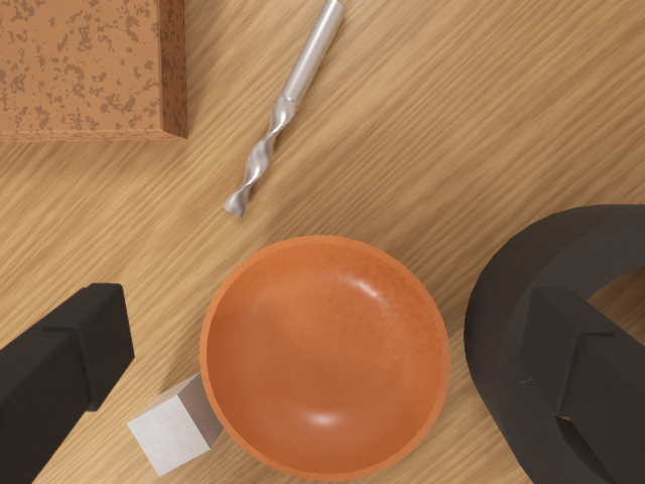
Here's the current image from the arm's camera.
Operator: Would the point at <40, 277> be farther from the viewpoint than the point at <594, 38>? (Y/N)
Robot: Y
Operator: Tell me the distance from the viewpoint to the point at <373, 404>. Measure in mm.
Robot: roughly 183 mm
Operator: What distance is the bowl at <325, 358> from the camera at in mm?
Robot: roughly 187 mm
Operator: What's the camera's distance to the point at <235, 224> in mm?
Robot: roughly 190 mm
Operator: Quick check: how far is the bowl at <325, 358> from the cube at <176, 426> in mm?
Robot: roughly 66 mm
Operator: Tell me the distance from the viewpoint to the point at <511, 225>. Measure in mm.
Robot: roughly 177 mm
